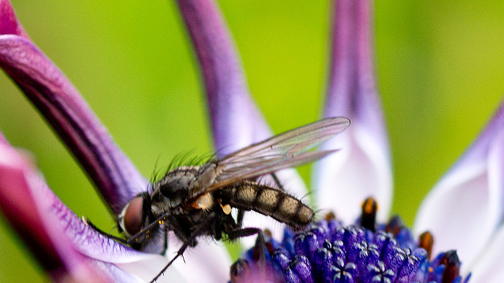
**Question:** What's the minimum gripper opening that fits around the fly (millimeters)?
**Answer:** 4 mm.

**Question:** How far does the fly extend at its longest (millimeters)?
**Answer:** 10 mm.

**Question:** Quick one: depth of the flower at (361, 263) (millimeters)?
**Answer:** 72 mm.

